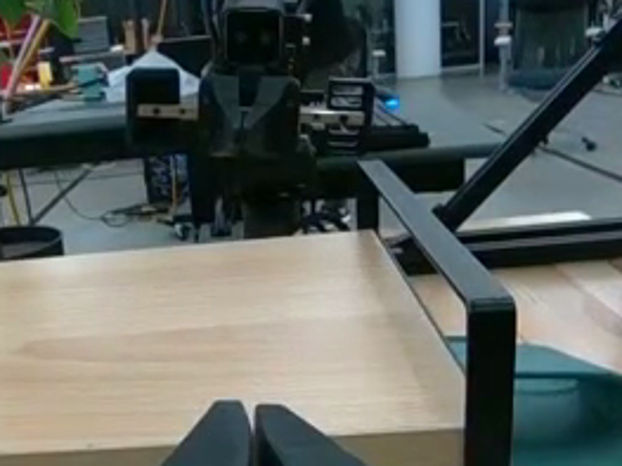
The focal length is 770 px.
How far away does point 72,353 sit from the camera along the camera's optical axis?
274mm

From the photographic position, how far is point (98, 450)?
0.201m

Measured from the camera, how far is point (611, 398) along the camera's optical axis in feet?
1.621

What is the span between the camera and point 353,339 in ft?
0.903

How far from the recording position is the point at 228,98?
1.737 feet

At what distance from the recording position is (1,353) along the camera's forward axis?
276mm

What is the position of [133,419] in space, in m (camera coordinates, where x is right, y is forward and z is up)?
(-0.053, 0.218, -0.055)

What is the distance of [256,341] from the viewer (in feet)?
0.917

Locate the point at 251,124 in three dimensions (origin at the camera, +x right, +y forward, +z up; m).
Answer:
(-0.043, 0.536, 0.074)

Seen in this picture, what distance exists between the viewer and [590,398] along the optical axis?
0.499 meters

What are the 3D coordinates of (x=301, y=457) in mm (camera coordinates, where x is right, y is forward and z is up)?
(-1, 84, -25)

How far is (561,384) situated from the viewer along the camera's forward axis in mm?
501

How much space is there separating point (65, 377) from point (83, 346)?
2.9cm

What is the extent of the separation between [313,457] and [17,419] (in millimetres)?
166
